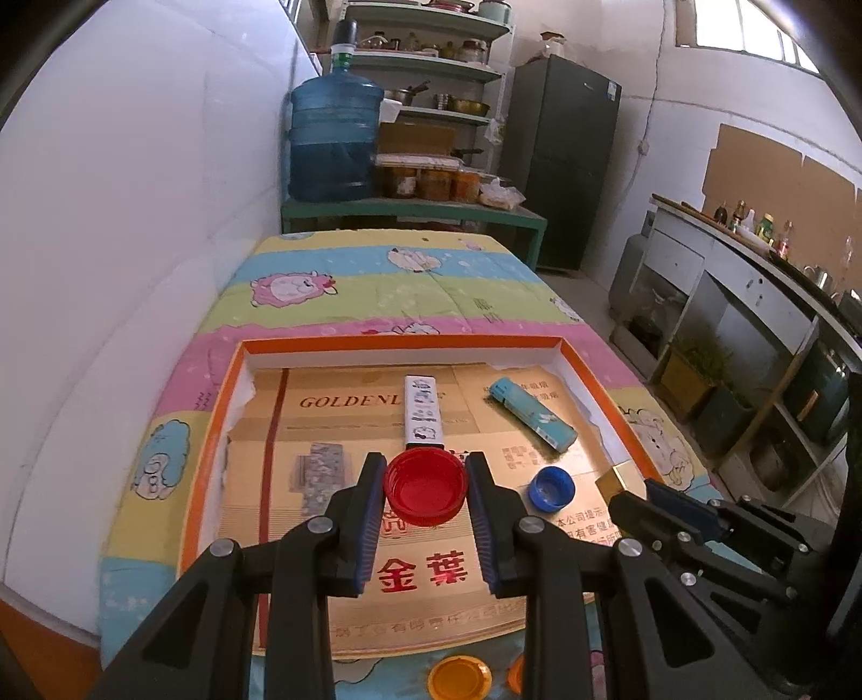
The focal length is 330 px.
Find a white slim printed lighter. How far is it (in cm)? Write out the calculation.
Position in the image: (423, 412)
Edges: (404, 411), (440, 410)
Size in pixels = sqrt((440 - 404)^2 + (411 - 410)^2) = 36 px
Real size ≈ 2.5 cm
Distance from the camera = focal length * real size / size in pixels = 330 * 2.5 / 36 = 22.9 cm
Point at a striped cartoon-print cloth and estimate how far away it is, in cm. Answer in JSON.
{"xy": [376, 280], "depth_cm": 43.1}
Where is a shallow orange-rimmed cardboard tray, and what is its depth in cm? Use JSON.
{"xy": [578, 371], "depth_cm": 28.3}
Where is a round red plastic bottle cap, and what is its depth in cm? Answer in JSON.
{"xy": [425, 486], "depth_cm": 11.9}
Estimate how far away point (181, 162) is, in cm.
22.8
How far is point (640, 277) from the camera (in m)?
1.22
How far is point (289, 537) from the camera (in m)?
0.07
